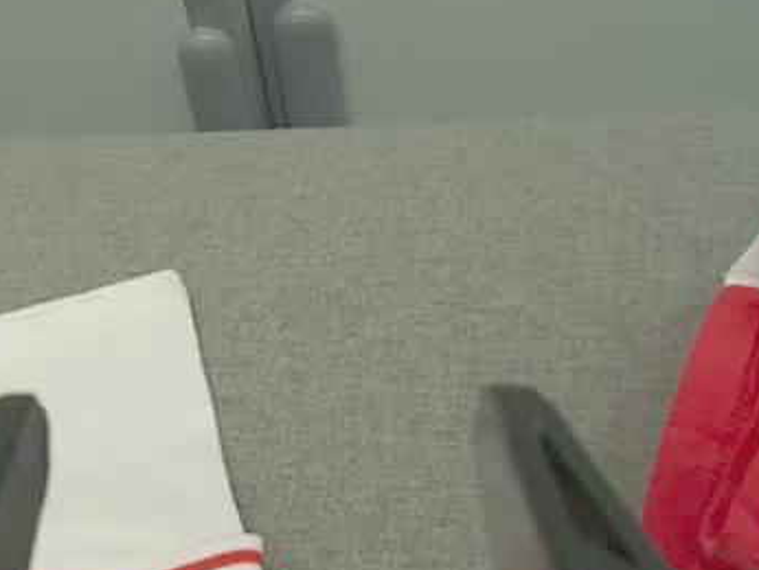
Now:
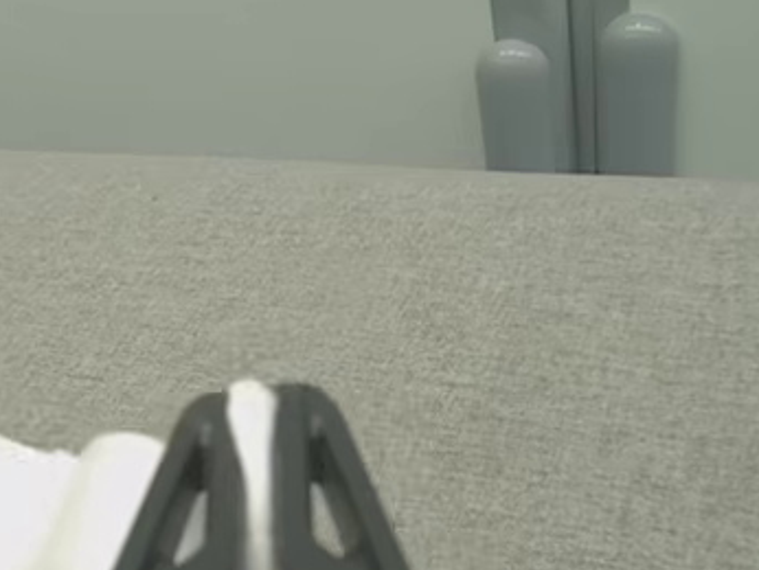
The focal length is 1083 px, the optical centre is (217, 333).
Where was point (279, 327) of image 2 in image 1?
[14, 251]
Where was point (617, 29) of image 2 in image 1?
[284, 15]
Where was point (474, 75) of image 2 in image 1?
[176, 55]
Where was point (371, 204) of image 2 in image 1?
[76, 161]
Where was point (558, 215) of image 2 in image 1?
[203, 158]
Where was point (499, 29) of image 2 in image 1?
[192, 20]
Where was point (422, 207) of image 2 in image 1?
[111, 160]
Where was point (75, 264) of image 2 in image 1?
out of view
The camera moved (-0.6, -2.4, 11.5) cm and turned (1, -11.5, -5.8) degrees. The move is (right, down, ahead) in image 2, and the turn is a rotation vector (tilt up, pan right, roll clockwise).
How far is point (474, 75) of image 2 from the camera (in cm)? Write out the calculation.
In image 1: (176, 55)
Lens distortion: small
With the camera's turn undone = (176, 55) rotated by (-1, 11.5, 5.8) degrees = (422, 79)
Disparity in x = 422 - 474 = -52 px
Pixels from centre = 422 - 217 = 205 px
Depth = (focal length · move right - pixels from centre · move ahead) / disparity = (1083 · (-0.6) - 205 · 11.5) / (-52) = (-649.8 - 2357.5) / (-52) = -3007.3 / (-52) = 57.8 cm
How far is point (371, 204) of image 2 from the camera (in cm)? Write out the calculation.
In image 1: (76, 161)
Lens distortion: small
With the camera's turn undone = (76, 161) rotated by (-1, 11.5, 5.8) degrees = (311, 179)
Disparity in x = 311 - 371 = -60 px
Pixels from centre = 311 - 217 = 94 px
Depth = (focal length · move right - pixels from centre · move ahead) / disparity = (1083 · (-0.6) - 94 · 11.5) / (-60) = (-649.8 - 1081) / (-60) = -1730.8 / (-60) = 28.8 cm
